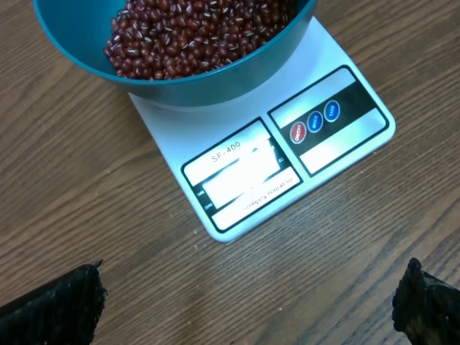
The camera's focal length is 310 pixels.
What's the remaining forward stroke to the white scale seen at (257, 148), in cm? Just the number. 13.2
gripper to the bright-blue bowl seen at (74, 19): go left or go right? left
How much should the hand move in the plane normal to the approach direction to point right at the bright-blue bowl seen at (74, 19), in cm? 11.1 left and 7.4 up
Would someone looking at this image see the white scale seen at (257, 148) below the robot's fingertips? no
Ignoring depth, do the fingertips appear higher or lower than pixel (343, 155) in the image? lower
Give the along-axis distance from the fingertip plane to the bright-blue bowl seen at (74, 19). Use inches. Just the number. 5.5
